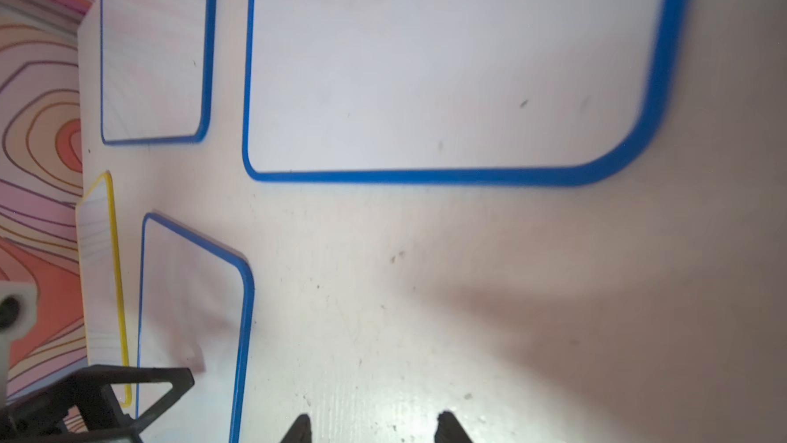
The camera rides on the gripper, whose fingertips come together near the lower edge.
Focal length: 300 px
- The blue-edged rectangular whiteboard near 195,300 — how far ahead of the fingertips along the approach axis?
- 16.4 cm
- Is the blue-edged rectangular whiteboard near 195,300 left or right of the gripper, and by how much?
- 16.8 cm left
